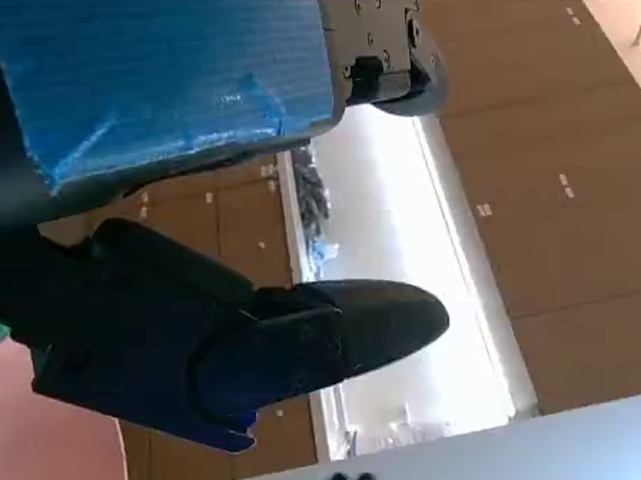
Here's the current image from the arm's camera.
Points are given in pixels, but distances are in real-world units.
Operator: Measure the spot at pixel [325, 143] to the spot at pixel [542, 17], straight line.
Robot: 1.14 m
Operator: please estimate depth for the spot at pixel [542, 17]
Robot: 2.52 m
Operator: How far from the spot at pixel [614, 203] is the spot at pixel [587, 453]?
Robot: 1.28 m
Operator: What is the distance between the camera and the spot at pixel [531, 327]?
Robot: 1.75 m
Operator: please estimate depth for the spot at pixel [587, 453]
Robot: 0.90 m
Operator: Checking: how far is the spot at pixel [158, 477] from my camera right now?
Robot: 1.65 m
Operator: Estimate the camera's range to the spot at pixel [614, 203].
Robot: 1.93 m
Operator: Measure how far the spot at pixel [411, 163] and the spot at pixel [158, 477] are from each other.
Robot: 1.66 m
